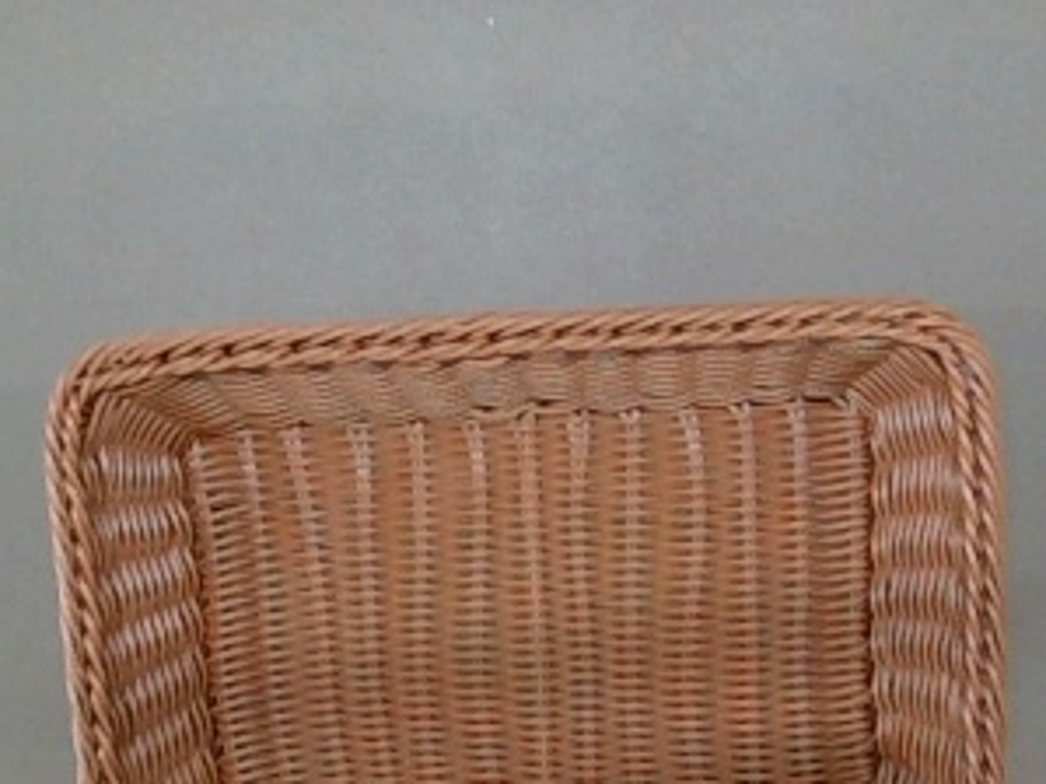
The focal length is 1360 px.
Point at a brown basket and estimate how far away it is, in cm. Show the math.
Location: (509, 341)
Opposite edges: (67, 656), (1004, 620)
Span in the image = sqrt((1004 - 67)**2 + (656 - 620)**2) = 938 px
Actual span ~ 34.0 cm
Distance from the camera = focal length * actual span / span in the image = 1360 * 34.0 / 938 = 49.3 cm
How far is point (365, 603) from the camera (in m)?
0.550
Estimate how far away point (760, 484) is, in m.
0.544
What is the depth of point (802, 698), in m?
0.555
